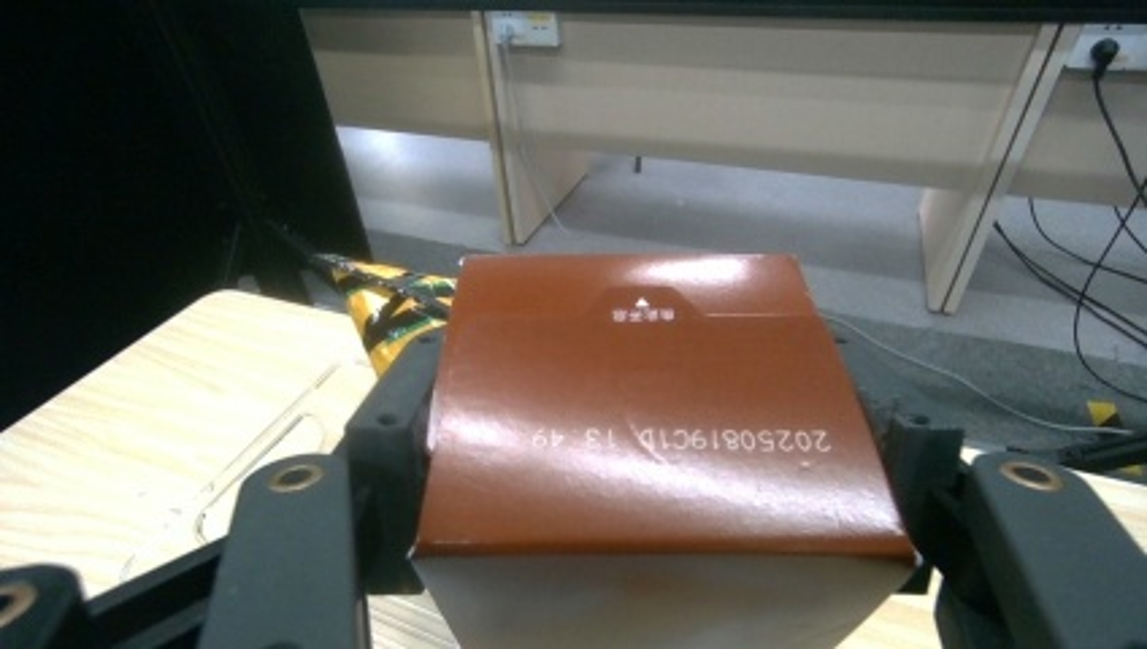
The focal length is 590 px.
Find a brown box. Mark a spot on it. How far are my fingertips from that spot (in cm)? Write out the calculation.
Where the fingertips would meet: pixel (619, 360), depth ≈ 11.2 cm
Brown box: pixel (647, 406), depth ≈ 7.6 cm
Ahead = object depth − fingertip depth = 7.6 − 11.2 = -3.6 cm
Right of the fingertips ≈ 0.1 cm
Down from the fingertips ≈ 0.4 cm
Total distance = √(ahead² + right² + down²) = √((-3.6)² + 0.1² + 0.4²) = 3.6 cm
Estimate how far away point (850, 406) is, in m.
0.076
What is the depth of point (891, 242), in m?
1.777
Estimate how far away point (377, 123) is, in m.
1.744
